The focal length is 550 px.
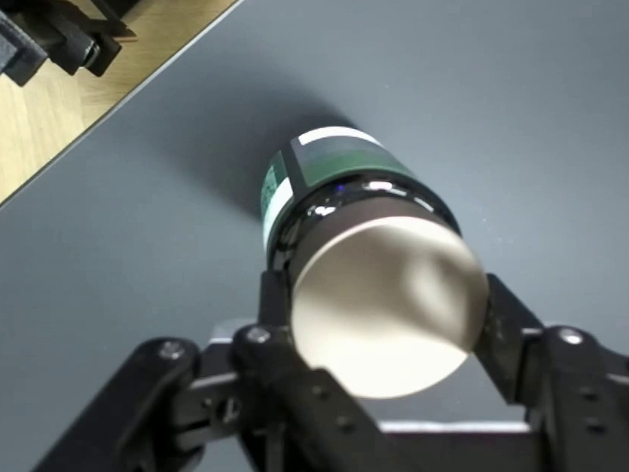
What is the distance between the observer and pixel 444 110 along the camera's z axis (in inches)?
10.57

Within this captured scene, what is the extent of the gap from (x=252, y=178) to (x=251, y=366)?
166 millimetres

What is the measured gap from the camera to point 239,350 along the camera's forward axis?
0.116 meters

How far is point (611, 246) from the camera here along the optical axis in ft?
1.010

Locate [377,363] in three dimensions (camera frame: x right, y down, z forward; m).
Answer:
(0.017, 0.035, 0.152)

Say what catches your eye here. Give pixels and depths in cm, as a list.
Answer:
- wooden floor (0, 135): 96.4 cm

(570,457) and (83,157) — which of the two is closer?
(570,457)

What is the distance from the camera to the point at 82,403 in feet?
0.957

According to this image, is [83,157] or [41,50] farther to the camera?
[83,157]

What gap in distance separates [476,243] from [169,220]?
159 millimetres

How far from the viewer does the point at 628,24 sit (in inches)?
10.54

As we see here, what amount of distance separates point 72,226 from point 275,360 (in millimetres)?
189

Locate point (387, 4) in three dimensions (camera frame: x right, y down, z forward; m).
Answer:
(0.032, -0.102, 0.249)

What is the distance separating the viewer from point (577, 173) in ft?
0.952

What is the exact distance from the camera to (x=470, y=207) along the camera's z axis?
0.288 m

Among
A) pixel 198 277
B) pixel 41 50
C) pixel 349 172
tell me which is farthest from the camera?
pixel 198 277

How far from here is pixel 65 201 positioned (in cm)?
25.8
